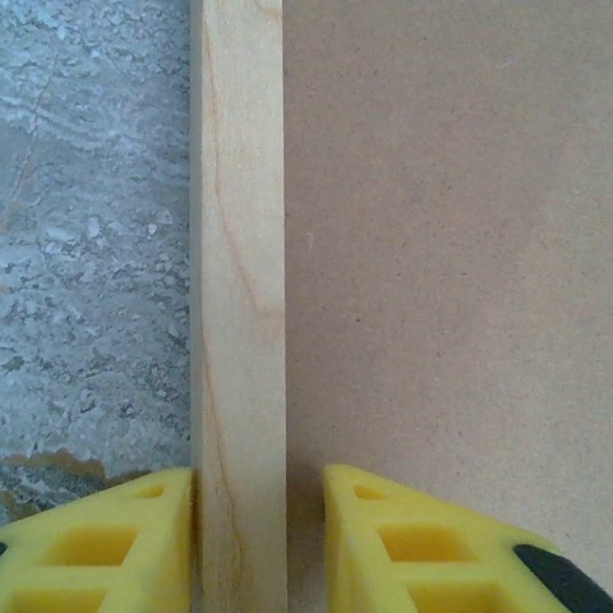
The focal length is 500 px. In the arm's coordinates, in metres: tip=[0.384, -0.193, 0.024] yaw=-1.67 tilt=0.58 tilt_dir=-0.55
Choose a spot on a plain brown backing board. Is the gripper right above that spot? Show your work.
Plain brown backing board: pixel (469, 150)
Going straight down, the gripper lands at: (257, 495)
Gap right in the image ≈ 0.052 m
Gap up in the image ≈ 0.073 m
Image right, in the arm's axes = (cos(yaw), sin(yaw)) = (cos(-1.67), sin(-1.67)) = (-0.099, -0.995)
Image up, in the arm's axes = (-sin(yaw), cos(yaw)) = (0.995, -0.099)
Move = gap right * image right + gap up * image up = 0.052 * (-0.099, -0.995) + 0.073 * (0.995, -0.099) = (0.067, -0.059) m
Goal = tip + move = (0.384, -0.193) + (0.067, -0.059) = (0.451, -0.252) m
Length of the move = sqrt(0.067^2 + (-0.059)^2) = 0.089 m
Lined up (within 0.02 m)? 0.089 >= 0.02, so no
